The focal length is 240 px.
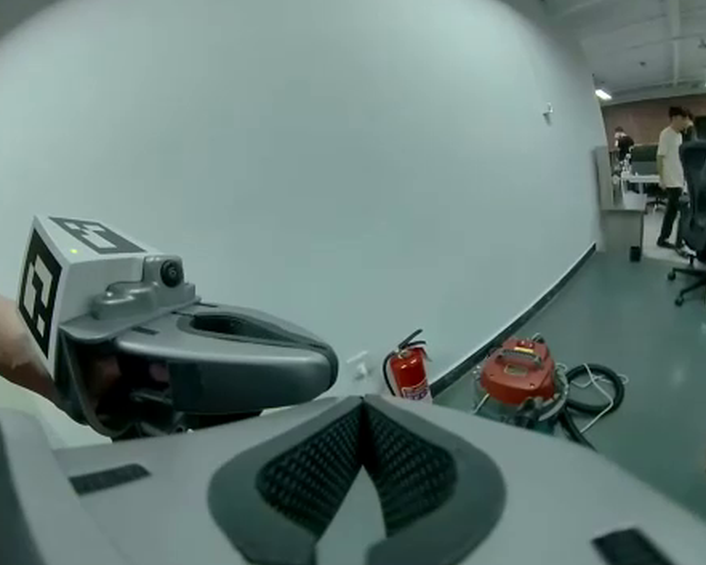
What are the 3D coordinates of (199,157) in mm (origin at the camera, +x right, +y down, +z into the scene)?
(-444, -357, 580)

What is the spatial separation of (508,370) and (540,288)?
1140mm

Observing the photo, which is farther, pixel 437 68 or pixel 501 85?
pixel 501 85

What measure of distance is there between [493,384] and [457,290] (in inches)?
20.48

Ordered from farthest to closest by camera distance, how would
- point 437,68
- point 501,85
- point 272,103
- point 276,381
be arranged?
point 501,85
point 437,68
point 272,103
point 276,381

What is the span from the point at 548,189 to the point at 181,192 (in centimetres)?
191.8

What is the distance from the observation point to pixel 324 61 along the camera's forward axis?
642 mm

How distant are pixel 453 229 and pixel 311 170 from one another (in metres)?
0.637

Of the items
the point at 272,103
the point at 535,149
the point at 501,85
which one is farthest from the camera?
the point at 535,149

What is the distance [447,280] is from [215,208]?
92.1cm

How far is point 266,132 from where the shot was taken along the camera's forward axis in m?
0.636

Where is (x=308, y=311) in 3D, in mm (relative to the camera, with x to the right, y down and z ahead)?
(-150, 97, 796)

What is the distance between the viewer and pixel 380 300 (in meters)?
0.895

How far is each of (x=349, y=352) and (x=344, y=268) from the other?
32.3 centimetres

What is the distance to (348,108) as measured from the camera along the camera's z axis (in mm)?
710

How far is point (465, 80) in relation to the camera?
0.864 m

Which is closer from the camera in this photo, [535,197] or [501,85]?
[501,85]

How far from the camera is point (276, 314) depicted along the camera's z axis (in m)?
0.757

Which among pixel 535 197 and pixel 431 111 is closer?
pixel 431 111

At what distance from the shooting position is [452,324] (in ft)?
3.521

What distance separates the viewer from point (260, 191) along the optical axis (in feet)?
2.192

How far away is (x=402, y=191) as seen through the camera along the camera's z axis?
846 mm

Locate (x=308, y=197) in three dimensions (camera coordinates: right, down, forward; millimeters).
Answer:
(-142, -266, 725)
